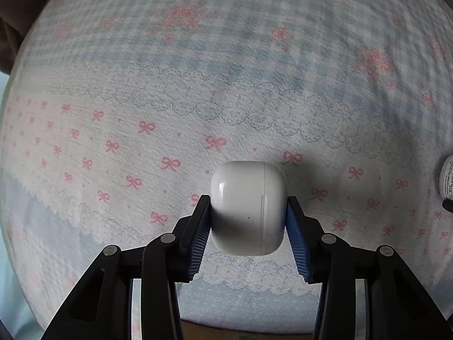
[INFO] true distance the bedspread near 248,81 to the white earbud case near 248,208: 10cm
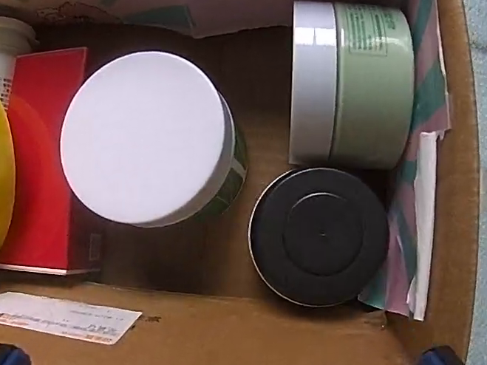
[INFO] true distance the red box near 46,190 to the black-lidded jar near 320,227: 12cm
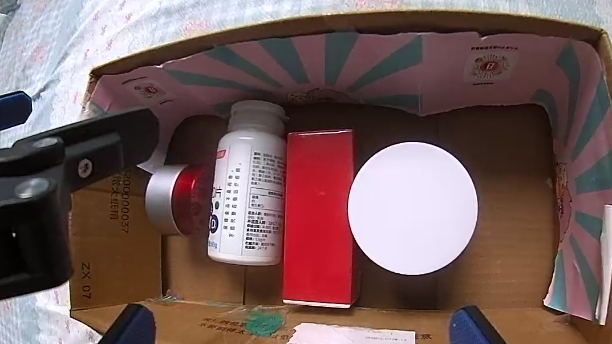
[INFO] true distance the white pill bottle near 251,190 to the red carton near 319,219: 5cm
